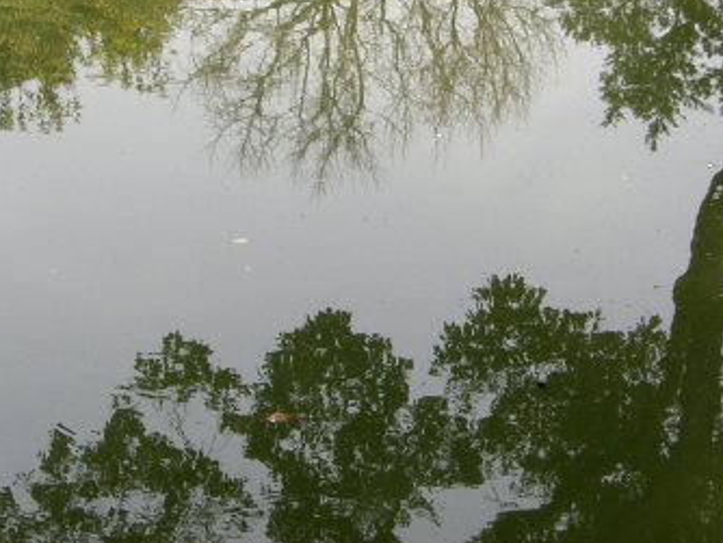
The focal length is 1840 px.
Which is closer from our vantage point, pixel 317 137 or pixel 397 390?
pixel 397 390

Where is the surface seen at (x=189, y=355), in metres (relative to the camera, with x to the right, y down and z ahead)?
(-0.49, 0.24, 5.29)

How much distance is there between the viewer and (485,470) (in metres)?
5.02

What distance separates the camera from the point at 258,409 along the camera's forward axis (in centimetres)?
515

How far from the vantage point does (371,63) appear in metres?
7.10

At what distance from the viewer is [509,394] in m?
5.31

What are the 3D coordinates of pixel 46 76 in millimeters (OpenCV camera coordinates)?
(-1167, -722, 6746)

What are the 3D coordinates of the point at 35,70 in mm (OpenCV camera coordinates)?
(-1215, -750, 6782)

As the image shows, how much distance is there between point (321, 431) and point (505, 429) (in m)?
0.51

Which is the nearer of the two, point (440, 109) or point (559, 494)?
point (559, 494)

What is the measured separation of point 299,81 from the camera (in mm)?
6841

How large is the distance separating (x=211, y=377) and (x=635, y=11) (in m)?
3.09

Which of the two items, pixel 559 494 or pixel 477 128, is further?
pixel 477 128

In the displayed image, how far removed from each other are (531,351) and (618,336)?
0.30 meters

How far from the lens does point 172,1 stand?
24.0 feet

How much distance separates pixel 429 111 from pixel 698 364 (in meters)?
1.68

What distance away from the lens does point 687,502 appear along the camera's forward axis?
16.5 feet

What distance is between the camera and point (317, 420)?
203 inches

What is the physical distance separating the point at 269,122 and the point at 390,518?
2.17 metres

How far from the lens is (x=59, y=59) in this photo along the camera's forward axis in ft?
22.6

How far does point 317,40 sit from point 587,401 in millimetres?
2353
